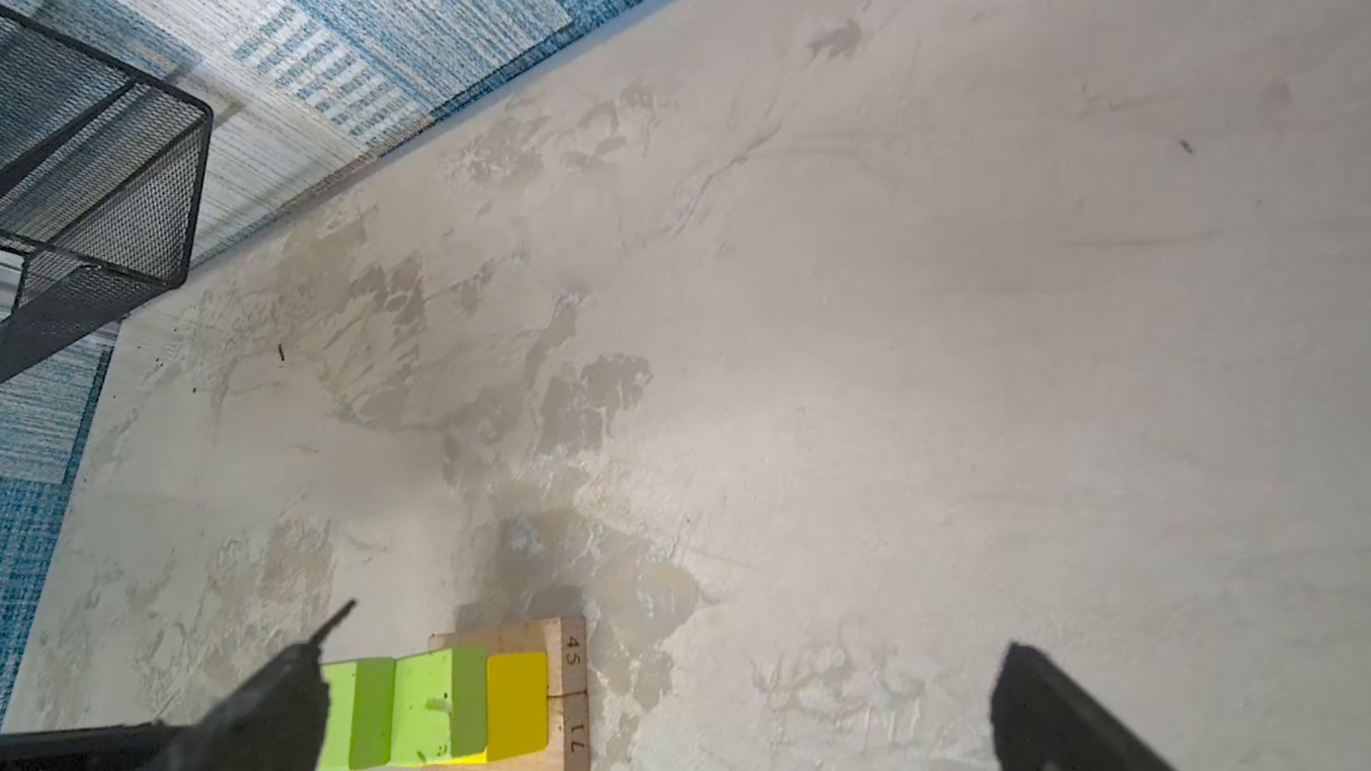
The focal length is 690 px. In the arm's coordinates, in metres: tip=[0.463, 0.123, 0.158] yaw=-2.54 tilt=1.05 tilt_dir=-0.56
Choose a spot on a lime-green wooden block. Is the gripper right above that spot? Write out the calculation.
Lime-green wooden block: at (357, 740)
Spot straight below the gripper: (929, 676)
Error right in the picture ≈ -0.159 m
Error up in the picture ≈ -0.017 m
Picture right, in the arm's axes = (cos(yaw), sin(yaw)) = (cos(-2.54), sin(-2.54)) = (-0.824, -0.566)
Picture up, in the arm's axes = (-sin(yaw), cos(yaw)) = (0.566, -0.824)
Move = error right * picture right + error up * picture up = -0.159 * (-0.824, -0.566) + (-0.017) * (0.566, -0.824) = (0.121, 0.104) m
Target = tip + move = (0.463, 0.123) + (0.121, 0.104) = (0.584, 0.227) m
Distance to move = sqrt(0.121^2 + 0.104^2) = 0.160 m
Lined up (within 0.02 m)? 0.160 >= 0.02, so no
